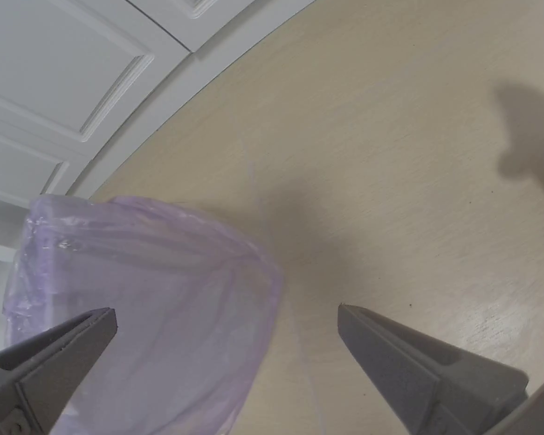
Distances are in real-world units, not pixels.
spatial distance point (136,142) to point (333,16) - 54.0cm.
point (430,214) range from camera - 22.9cm.
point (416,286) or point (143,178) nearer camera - Point (416,286).
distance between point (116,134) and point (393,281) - 63.1cm.
